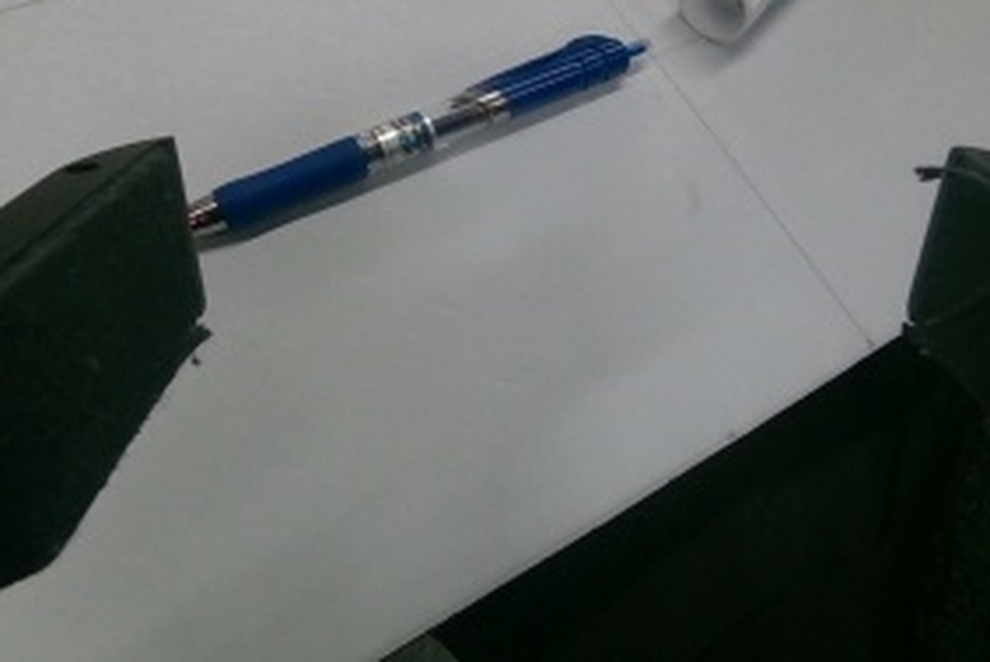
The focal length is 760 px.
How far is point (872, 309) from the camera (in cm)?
20.9
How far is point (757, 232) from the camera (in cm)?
21.5
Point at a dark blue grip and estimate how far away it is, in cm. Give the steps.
Position in the image: (271, 194)
Edge pixels: (223, 211), (366, 155)
Size in pixels = √((366 − 223)² + (211 − 155)²) = 154 px
Real size ≈ 3.8 cm
Depth = focal length × real size / size in pixels = 760 × 3.8 / 154 = 18.8 cm
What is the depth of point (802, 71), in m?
0.243
